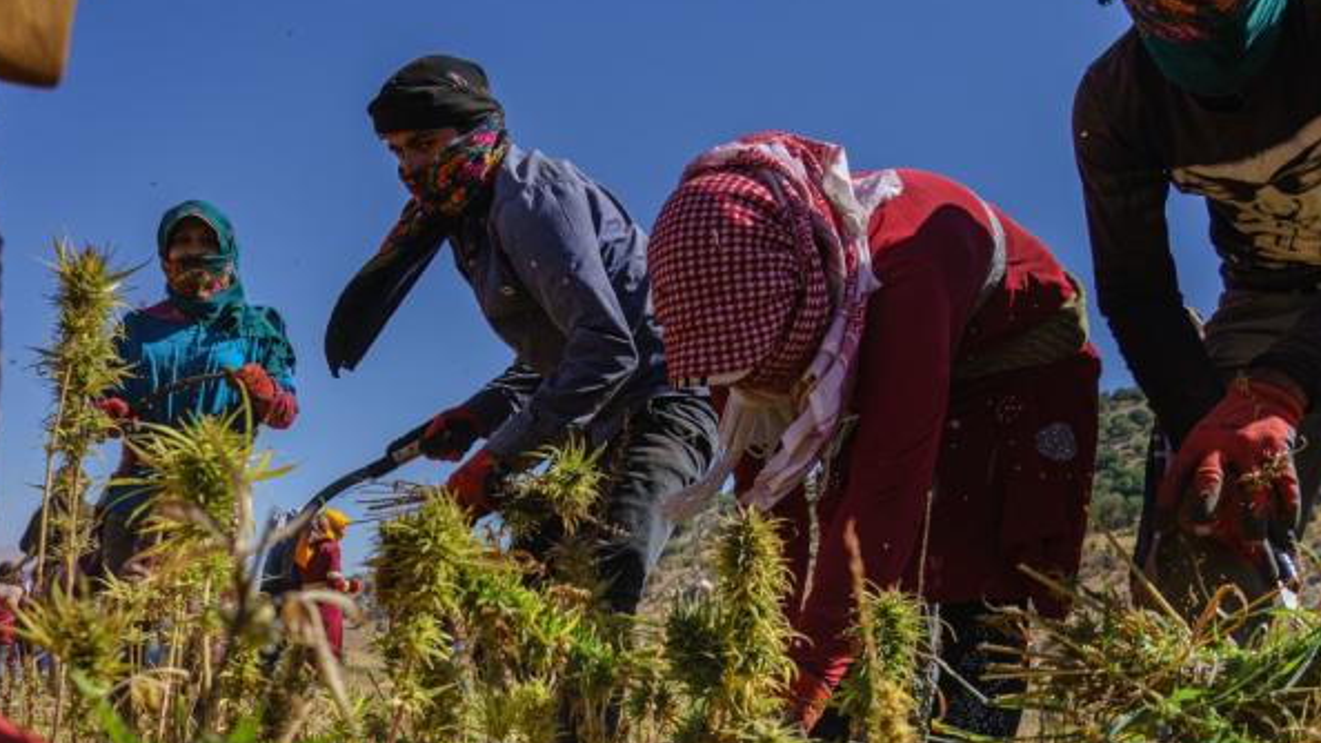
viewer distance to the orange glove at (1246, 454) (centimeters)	166.0
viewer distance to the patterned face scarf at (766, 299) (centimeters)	193.3
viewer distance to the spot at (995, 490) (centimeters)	206.5
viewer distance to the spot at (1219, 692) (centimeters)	132.3
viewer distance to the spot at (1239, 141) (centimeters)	192.3
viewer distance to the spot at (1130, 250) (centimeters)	205.7
